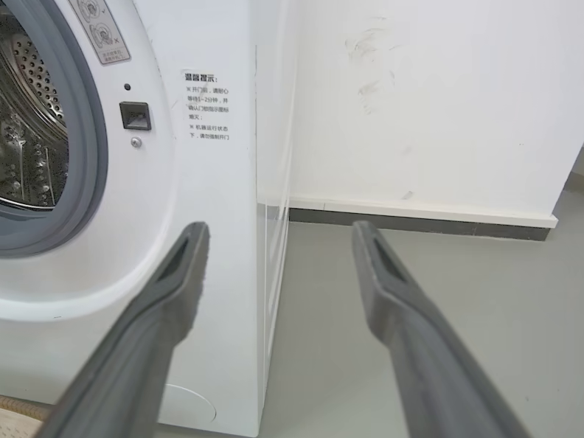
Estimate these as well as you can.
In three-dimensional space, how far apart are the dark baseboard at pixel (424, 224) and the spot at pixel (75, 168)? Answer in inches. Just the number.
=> 33.1
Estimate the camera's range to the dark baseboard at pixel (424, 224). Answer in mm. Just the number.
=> 958
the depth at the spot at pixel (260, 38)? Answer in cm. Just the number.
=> 24.5
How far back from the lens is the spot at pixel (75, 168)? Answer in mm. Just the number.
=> 309
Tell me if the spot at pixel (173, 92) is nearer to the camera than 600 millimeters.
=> yes
